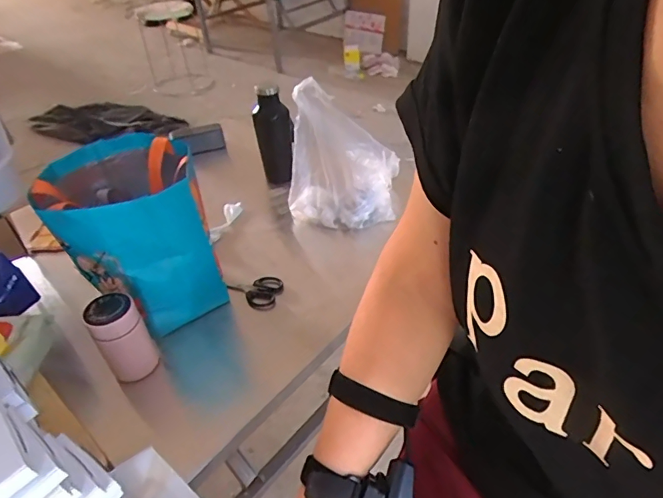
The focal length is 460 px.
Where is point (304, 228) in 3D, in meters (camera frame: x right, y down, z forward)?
(-0.057, -0.043, 0.965)

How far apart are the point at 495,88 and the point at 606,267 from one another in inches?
4.18

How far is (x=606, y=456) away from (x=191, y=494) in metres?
0.429

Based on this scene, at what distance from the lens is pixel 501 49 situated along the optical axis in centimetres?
23.0

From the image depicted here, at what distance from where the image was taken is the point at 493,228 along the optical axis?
10.45 inches

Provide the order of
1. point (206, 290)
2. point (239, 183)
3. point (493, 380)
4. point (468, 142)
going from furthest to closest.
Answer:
point (239, 183)
point (206, 290)
point (493, 380)
point (468, 142)

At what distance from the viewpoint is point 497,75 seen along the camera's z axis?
236mm

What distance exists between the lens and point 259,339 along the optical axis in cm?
75.7

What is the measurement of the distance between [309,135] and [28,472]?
2.311ft

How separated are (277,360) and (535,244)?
22.55 inches

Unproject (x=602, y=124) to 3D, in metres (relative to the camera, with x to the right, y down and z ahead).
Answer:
(0.119, -0.054, 0.197)

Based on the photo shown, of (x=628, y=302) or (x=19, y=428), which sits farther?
(x=19, y=428)

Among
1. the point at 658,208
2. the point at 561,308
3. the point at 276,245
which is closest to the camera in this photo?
the point at 658,208

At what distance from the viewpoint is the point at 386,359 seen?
0.381 m

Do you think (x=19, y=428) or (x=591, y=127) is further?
(x=19, y=428)

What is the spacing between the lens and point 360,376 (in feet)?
1.264

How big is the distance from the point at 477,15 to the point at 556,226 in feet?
0.387

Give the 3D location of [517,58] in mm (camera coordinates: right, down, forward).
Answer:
(93, -95, 226)

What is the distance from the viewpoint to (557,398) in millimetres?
265

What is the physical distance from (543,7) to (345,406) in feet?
1.026

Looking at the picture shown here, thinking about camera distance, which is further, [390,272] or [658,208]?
[390,272]

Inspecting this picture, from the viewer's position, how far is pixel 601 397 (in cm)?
23.6

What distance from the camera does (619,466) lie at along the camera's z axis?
0.821ft
